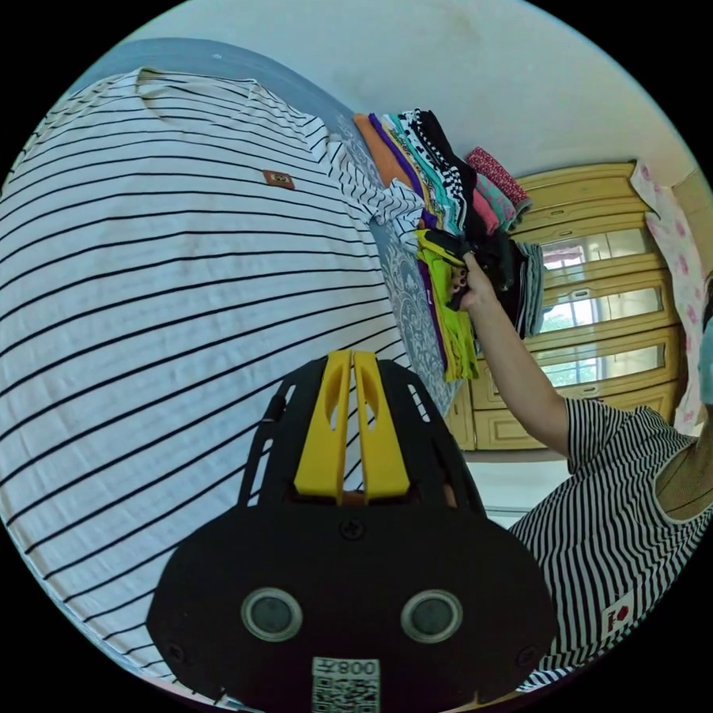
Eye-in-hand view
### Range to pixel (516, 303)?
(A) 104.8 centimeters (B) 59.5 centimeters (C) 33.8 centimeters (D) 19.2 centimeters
A

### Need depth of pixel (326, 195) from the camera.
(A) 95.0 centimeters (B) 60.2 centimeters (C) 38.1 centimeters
C

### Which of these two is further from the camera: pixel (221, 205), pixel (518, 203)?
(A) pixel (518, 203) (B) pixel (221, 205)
A

